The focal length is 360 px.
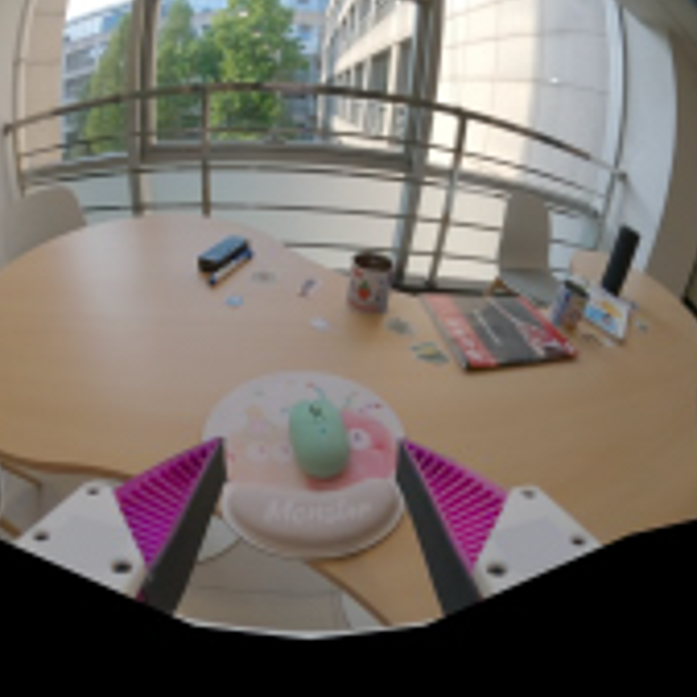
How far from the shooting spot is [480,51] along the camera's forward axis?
1.454 metres

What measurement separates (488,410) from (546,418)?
100 mm

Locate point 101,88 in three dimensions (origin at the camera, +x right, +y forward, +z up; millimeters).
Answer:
(-1304, 1190, 1378)

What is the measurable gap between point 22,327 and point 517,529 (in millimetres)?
719

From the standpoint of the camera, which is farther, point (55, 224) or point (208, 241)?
point (55, 224)

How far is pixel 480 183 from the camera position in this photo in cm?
183.5

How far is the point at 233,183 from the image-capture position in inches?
65.44

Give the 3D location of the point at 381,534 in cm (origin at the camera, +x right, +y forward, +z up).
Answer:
(3.6, 31.4, -17.9)

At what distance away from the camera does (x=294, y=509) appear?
31.1 centimetres

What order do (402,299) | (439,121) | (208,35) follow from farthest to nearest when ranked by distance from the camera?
(439,121) → (208,35) → (402,299)

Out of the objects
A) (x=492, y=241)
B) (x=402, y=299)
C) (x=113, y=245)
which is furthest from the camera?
(x=492, y=241)

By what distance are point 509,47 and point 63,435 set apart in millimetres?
2702

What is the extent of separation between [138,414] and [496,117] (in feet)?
6.681

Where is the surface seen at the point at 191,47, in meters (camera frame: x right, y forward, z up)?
(-0.738, 1.176, 1.477)

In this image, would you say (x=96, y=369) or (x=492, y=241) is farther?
(x=492, y=241)

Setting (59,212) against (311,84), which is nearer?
(59,212)

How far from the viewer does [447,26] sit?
1.302m

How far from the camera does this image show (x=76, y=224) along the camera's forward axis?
997mm

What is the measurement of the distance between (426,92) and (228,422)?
1.834 meters

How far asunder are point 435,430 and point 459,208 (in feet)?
5.825

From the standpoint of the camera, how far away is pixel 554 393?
0.511 m

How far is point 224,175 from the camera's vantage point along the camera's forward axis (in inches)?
64.07

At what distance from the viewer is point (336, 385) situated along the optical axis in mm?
468
